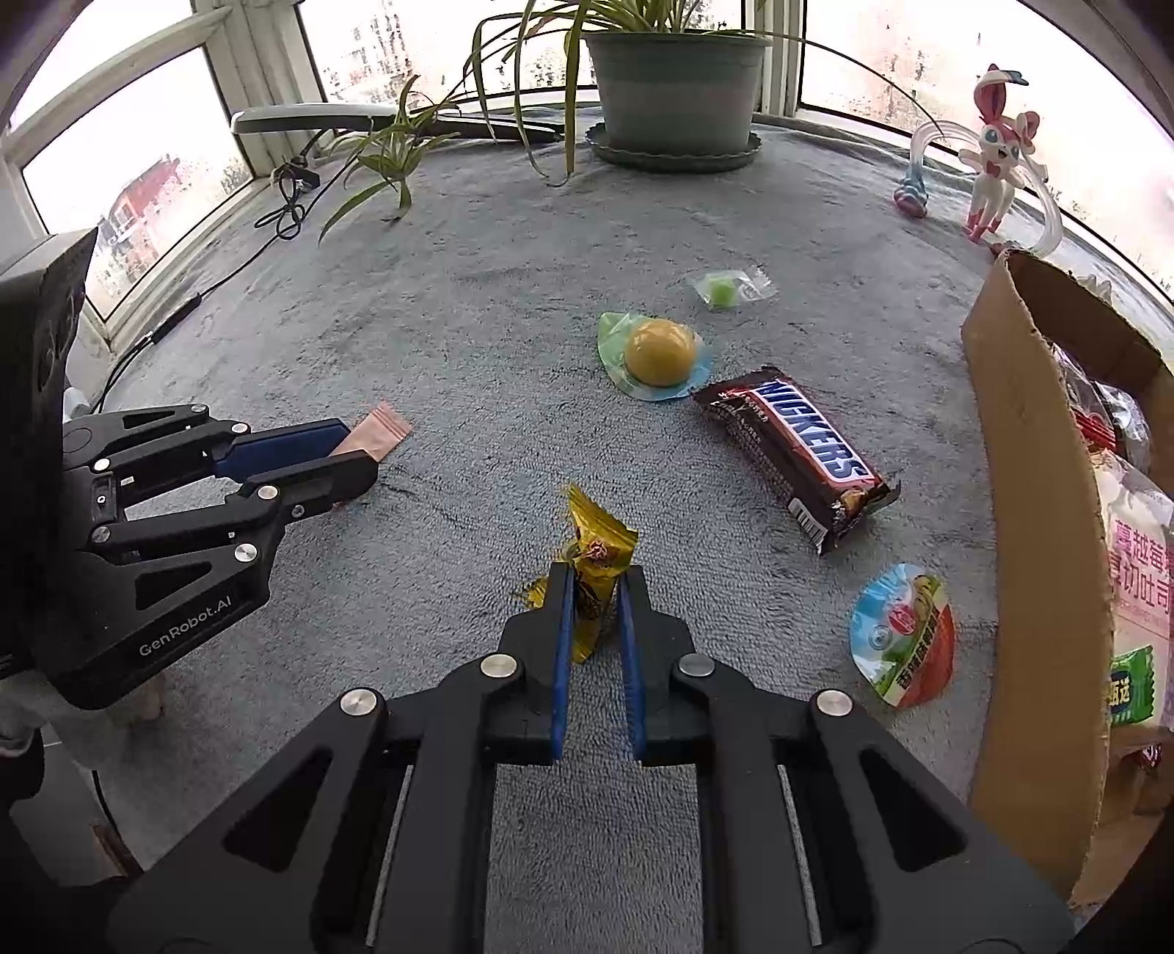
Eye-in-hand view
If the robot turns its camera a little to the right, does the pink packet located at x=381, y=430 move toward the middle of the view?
No.
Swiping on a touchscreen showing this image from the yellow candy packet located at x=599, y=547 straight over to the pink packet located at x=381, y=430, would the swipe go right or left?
Left.
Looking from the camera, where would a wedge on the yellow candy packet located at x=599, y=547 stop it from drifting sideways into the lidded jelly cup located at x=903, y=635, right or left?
Right.
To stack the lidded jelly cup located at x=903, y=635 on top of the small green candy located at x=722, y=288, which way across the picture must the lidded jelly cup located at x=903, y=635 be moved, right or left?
Left.
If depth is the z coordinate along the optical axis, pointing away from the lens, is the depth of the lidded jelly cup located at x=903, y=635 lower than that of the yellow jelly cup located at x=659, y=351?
Yes.
